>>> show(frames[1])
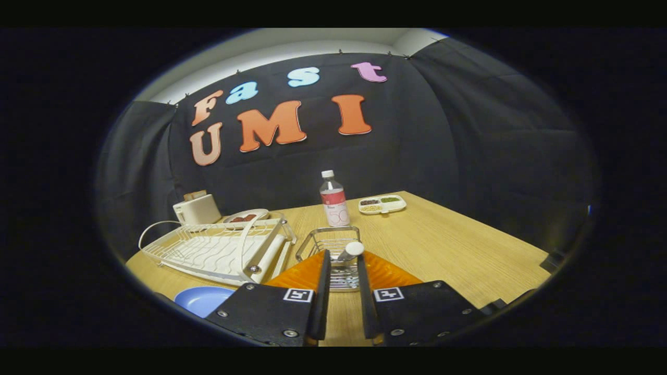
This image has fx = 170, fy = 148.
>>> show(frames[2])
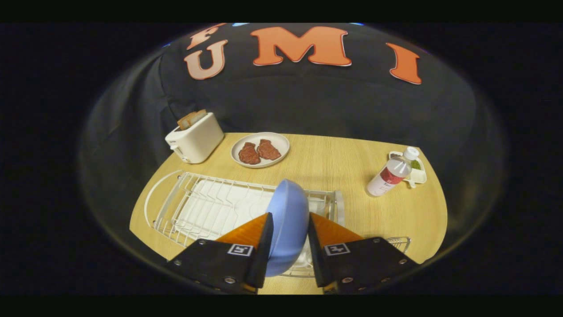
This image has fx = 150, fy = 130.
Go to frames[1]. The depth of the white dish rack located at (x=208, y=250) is 13.6 inches.
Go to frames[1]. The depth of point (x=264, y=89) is 25.1 inches.
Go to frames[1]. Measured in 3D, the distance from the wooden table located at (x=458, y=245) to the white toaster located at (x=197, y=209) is 33.1 inches.
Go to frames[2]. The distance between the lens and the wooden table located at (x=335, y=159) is 17.0 inches.
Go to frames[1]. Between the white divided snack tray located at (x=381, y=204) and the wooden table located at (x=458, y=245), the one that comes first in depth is the wooden table.
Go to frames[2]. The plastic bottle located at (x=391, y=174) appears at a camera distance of 9.3 inches.
